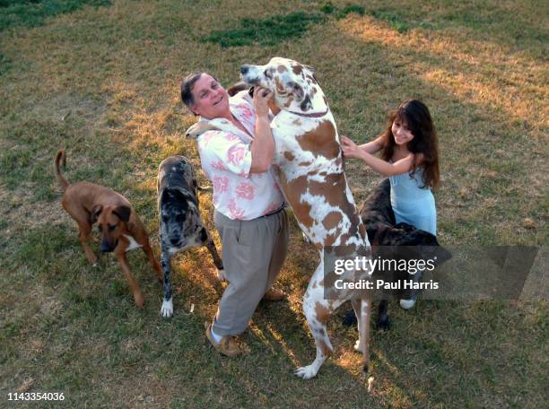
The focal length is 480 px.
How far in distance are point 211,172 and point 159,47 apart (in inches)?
240

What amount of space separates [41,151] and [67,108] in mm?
1081

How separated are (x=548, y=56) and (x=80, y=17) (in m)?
8.67

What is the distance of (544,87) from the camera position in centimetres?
706

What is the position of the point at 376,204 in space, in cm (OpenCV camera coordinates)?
(87, 0, 410)

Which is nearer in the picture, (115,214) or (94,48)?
(115,214)

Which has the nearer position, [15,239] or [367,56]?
[15,239]

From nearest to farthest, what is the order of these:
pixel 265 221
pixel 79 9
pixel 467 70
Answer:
pixel 265 221 < pixel 467 70 < pixel 79 9

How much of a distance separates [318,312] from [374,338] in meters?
0.95

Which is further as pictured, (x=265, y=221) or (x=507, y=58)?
(x=507, y=58)

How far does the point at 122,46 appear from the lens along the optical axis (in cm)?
854

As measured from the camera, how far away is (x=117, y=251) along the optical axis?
13.5ft

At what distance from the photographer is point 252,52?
8.13 meters

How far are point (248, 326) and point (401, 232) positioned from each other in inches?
60.1

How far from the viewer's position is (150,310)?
4.23 metres

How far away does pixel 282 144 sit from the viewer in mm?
2945

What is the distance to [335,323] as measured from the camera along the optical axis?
4062 mm

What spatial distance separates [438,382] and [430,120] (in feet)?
6.50

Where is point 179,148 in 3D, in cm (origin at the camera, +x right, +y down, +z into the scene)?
(-119, -71, 604)

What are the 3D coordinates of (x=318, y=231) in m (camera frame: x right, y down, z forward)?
(0.29, 0.18, 3.18)

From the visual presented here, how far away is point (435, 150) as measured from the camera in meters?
3.68

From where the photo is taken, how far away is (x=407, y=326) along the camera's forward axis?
402cm

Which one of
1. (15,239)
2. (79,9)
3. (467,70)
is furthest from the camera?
(79,9)
